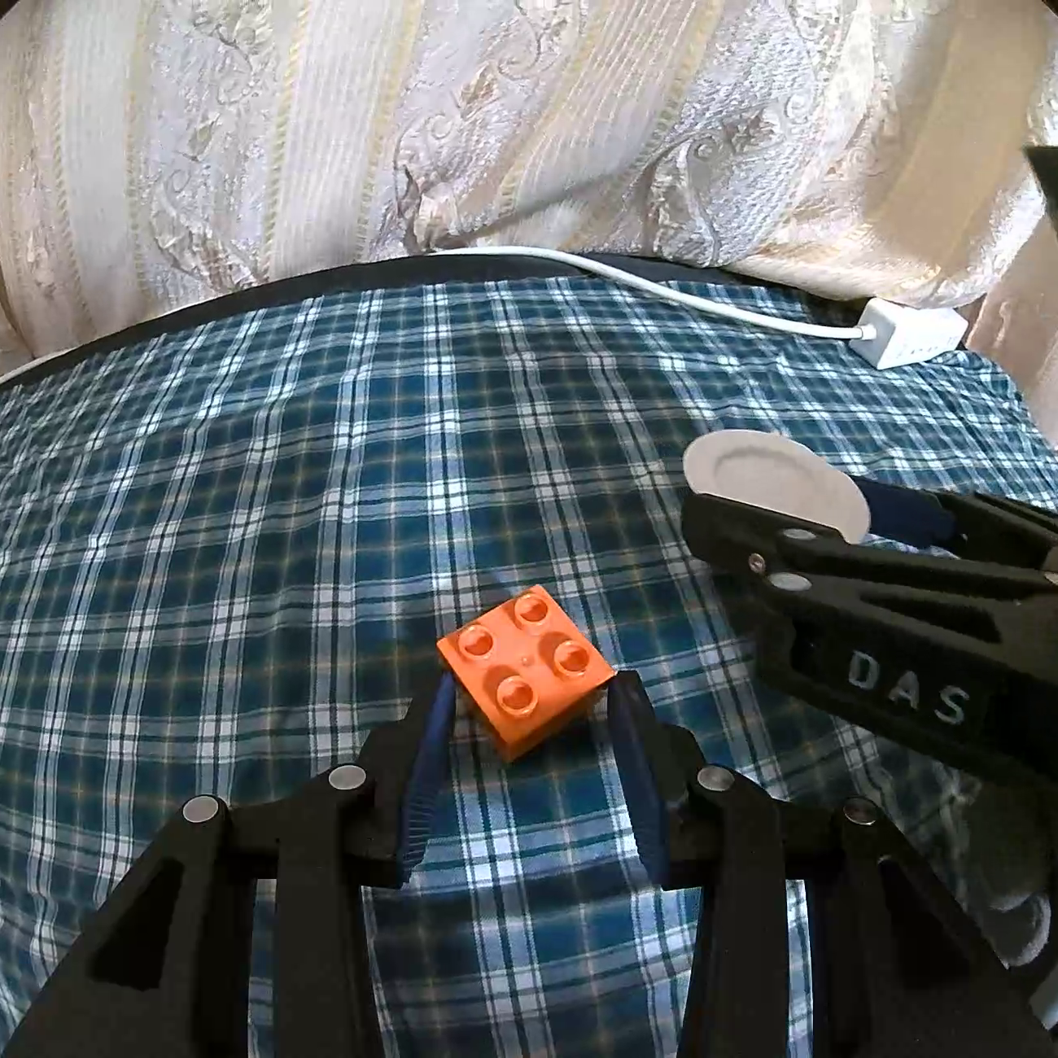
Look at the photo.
Question: Would you need to add to the blue plaid cloth at (202, 530)'s x-coordinate to reach the centre's x?
A: yes
B: no
Answer: A

Question: When the dish at (771, 481) is dragged toward the photo's centre, which side of it trails, left or right?
A: left
B: right
Answer: B

